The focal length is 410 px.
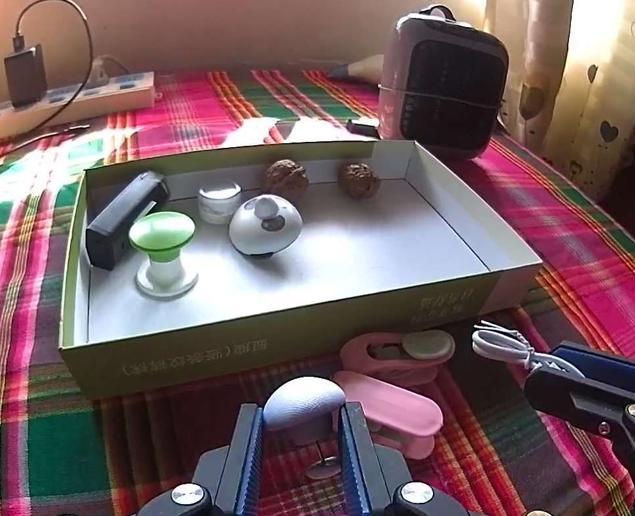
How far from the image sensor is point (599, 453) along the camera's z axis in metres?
0.15

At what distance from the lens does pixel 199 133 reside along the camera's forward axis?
1.117ft

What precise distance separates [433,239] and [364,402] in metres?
0.15

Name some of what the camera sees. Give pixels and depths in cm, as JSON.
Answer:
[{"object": "box", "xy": [274, 352], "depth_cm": 16.4}, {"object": "grey knob", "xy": [303, 403], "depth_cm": 10.8}]

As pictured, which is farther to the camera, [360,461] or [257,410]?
[257,410]

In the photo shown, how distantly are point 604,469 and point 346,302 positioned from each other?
0.16 metres

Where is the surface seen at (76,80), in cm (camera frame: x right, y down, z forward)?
(-33.5, -26.7, 46.8)

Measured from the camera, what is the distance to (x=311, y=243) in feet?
0.79

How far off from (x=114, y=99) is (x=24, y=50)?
0.13 metres

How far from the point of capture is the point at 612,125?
2.316ft

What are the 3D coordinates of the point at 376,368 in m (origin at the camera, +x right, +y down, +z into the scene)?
(0.024, 0.044, 0.158)

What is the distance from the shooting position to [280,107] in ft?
1.40

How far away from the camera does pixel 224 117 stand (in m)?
0.39

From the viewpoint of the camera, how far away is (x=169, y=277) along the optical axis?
0.19 meters

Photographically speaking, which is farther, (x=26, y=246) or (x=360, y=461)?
(x=26, y=246)

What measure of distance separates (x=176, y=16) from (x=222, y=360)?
527 mm

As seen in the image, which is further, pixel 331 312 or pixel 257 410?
pixel 331 312

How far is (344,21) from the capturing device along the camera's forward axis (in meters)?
0.56
